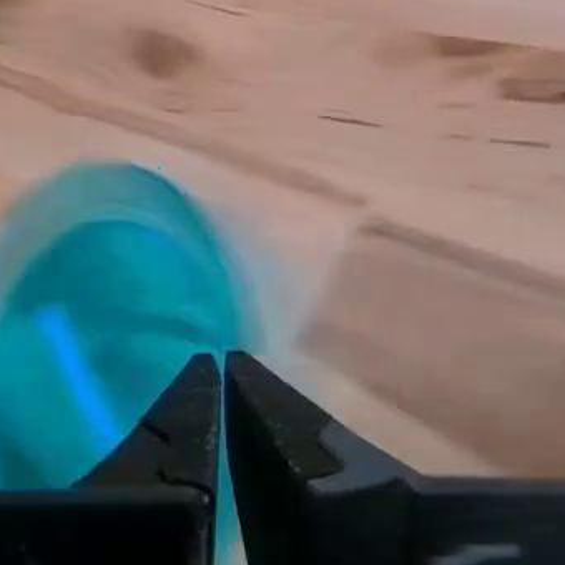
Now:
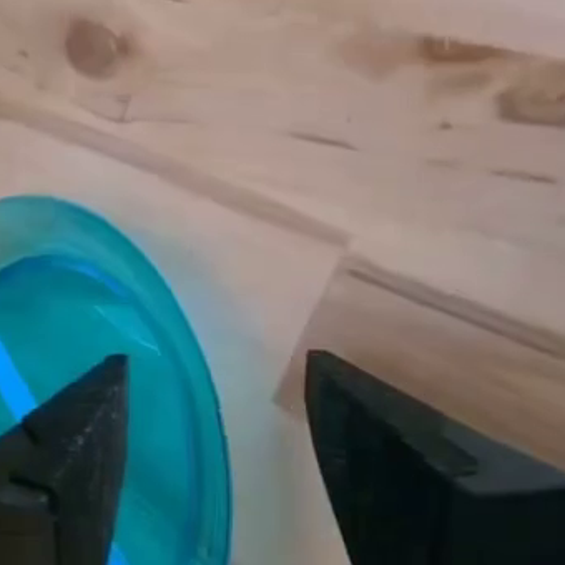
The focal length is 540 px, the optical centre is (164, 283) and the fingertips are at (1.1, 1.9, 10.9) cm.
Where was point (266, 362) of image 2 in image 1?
[295, 309]
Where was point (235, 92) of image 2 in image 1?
[280, 85]
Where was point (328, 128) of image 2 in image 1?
[356, 111]
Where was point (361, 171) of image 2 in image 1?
[383, 145]
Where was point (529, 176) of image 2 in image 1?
[525, 144]
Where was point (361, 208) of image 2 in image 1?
[381, 175]
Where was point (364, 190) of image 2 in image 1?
[385, 160]
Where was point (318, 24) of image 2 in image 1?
[354, 29]
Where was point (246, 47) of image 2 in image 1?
[293, 49]
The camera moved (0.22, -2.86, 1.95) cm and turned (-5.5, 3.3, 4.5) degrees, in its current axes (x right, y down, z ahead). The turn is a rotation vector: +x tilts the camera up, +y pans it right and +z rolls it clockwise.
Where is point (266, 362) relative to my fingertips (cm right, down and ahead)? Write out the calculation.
In image 1: (295, 309)
Lens distortion: small
Without the rotation = (295, 309) rotated by (5.5, -3.3, -4.5) degrees = (262, 248)
Parallax in y = 248 - 362 = -114 px
Pixels from centre = 248 - 283 = -35 px
Depth = (focal length * move down - pixels from centre * move ahead) / parallax = (540 * (-2.86) - (-35) * 1.95) / (-114) = (-1544.4 - (-68.25)) / (-114) = -1476.15 / (-114) = 12.9 cm
Right of the camera = (x - centre x) * depth / focal length = (266 - 164) * 12.9 / 540 = 2.4 cm
Down from the camera = (y - centre y) * depth / focal length = (362 - 283) * 12.9 / 540 = 1.9 cm
From the fingertips = (right, down, depth) - fingertips = (2.4, 1.9, 12.9) - (1.1, 1.9, 10.9) = (1.3, 0.0, 2.0) cm
Would closing now pinch that exact spot? no
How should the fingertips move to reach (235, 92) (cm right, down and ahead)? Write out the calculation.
In image 1: (280, 85)
Lens distortion: small
Without the rotation = (280, 85) rotated by (5.5, -3.3, -4.5) degrees = (234, 19)
Parallax in y = 19 - 92 = -73 px
Pixels from centre = 19 - 283 = -264 px
Depth = (focal length * move down - pixels from centre * move ahead) / parallax = (540 * (-2.86) - (-264) * 1.95) / (-73) = (-1544.4 - (-514.8)) / (-73) = -1029.6 / (-73) = 14.1 cm
Right of the camera = (x - centre x) * depth / focal length = (235 - 164) * 14.1 / 540 = 1.9 cm
Down from the camera = (y - centre y) * depth / focal length = (92 - 283) * 14.1 / 540 = -5.0 cm
From the fingertips = (right, down, depth) - fingertips = (1.9, -5.0, 14.1) - (1.1, 1.9, 10.9) = (0.8, -6.9, 3.2) cm
Would closing now pinch that exact spot? no
